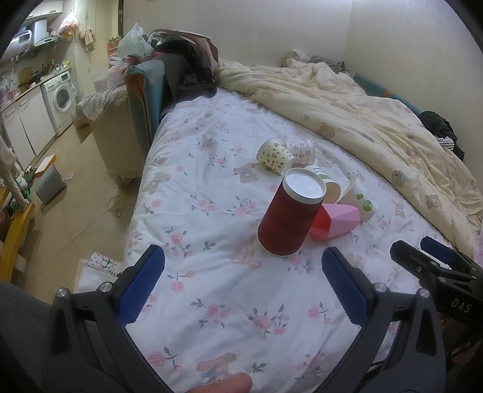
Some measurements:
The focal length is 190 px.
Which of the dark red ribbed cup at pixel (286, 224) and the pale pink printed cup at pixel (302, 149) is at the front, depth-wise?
The dark red ribbed cup.

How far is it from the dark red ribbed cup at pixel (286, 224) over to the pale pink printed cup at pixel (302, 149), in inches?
10.2in.

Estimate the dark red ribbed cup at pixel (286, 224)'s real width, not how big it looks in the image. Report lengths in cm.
6.4cm.

